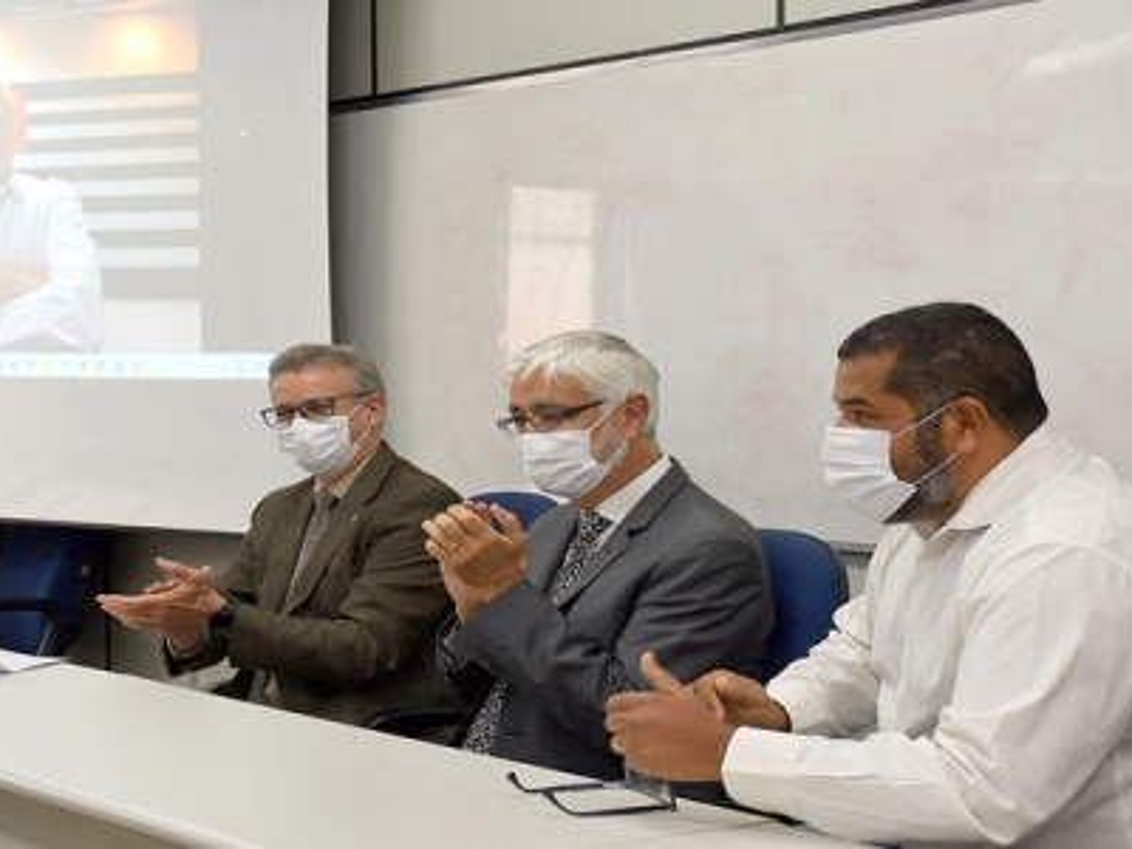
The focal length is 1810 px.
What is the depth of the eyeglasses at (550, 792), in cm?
196.9
